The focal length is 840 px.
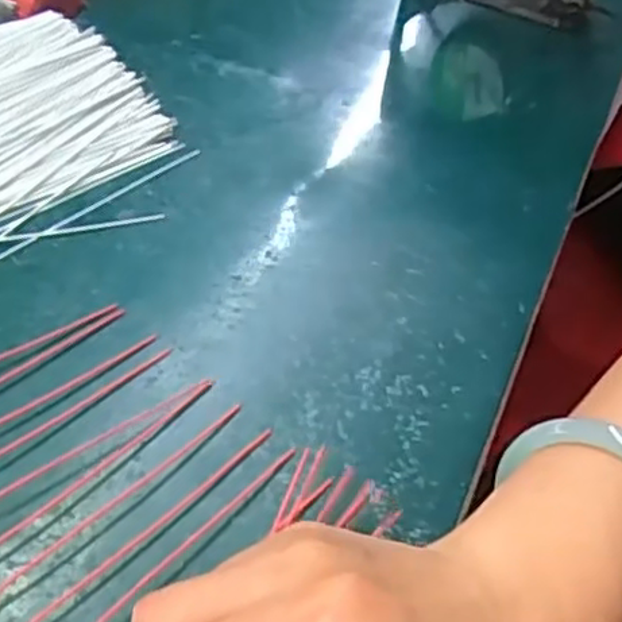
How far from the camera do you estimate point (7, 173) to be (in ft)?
1.306

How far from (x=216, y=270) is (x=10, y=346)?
0.100m

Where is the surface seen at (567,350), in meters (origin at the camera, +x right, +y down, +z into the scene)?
(0.209, 0.031, 0.721)

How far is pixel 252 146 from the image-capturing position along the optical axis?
0.455 metres

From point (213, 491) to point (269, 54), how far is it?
0.964 ft

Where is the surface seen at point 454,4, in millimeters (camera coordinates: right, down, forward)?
(98, -214, 588)

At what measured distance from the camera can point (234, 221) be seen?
41.3 cm

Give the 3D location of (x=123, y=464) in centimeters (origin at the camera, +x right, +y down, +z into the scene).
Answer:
(-7.2, 5.9, 31.7)

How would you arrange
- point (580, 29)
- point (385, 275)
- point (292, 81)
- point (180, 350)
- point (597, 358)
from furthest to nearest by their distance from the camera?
point (597, 358) > point (580, 29) > point (292, 81) > point (385, 275) > point (180, 350)

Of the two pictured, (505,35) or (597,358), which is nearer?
(505,35)

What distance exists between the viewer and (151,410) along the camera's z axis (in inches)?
13.11

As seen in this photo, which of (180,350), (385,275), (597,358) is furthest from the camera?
(597,358)

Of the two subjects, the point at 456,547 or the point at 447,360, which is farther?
the point at 447,360

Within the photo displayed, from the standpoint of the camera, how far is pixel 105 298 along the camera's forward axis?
36.6 cm

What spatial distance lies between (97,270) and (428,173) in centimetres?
18.8

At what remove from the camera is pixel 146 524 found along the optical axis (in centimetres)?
30.6

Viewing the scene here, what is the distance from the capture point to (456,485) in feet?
1.094

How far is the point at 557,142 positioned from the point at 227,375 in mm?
255

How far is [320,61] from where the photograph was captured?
51.7 centimetres

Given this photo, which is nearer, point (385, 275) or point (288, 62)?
point (385, 275)

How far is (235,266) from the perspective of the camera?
39.2 centimetres

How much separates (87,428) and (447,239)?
0.663 ft

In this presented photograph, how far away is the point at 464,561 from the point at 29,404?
17.4 centimetres
